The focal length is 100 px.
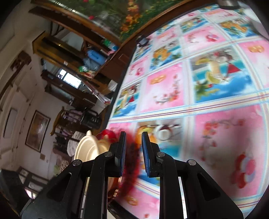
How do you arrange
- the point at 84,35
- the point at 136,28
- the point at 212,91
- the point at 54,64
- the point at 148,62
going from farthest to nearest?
the point at 54,64 > the point at 84,35 > the point at 136,28 > the point at 148,62 > the point at 212,91

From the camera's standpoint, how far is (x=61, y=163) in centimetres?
310.6

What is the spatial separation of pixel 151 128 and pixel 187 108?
3.34 inches

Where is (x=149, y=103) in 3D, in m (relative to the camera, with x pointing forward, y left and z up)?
(0.251, -0.039, 0.016)

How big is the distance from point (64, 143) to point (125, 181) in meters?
4.397

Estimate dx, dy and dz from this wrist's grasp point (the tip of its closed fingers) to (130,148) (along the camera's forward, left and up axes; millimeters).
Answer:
(99, 7, -52)

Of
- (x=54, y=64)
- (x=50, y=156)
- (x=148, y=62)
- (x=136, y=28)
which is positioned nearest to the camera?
(x=148, y=62)

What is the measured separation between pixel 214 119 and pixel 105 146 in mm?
201

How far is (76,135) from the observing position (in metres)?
1.397

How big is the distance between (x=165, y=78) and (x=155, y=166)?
222 millimetres

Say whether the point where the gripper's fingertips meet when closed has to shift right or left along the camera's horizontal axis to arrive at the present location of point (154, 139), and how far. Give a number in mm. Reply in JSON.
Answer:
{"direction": "right", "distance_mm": 40}

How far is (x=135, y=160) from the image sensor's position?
19.9 centimetres

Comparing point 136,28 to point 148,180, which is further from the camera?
point 136,28

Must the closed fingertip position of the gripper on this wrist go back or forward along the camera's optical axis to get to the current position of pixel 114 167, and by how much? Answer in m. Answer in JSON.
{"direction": "back", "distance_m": 0.060}

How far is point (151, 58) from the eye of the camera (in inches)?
13.76

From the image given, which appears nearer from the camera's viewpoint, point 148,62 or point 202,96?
point 202,96

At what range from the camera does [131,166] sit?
0.650 ft

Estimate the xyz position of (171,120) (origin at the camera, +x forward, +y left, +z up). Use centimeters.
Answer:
(18.1, -7.0, -2.0)

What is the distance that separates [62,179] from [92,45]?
1.858 meters

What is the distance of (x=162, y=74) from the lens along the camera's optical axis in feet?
0.853

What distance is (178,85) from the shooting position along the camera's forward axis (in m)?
0.203

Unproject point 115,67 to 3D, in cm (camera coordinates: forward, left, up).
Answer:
(149.2, 26.6, 65.1)

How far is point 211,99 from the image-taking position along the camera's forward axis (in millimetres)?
132

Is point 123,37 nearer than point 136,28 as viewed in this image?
No

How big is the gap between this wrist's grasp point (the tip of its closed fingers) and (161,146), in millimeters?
70

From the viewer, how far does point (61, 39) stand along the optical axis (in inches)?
105.74

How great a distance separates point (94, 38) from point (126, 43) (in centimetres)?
53.1
